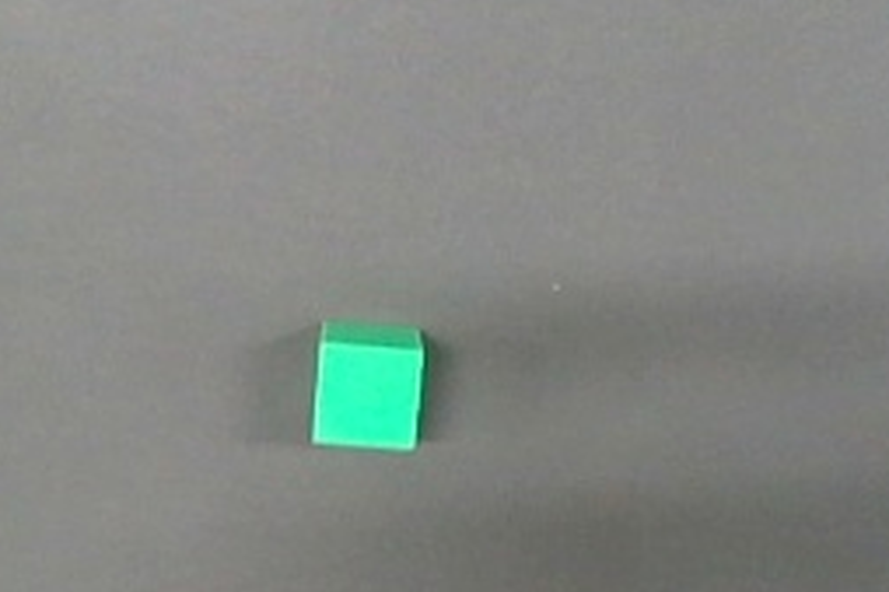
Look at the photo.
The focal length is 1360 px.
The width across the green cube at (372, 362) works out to 3.6 cm.
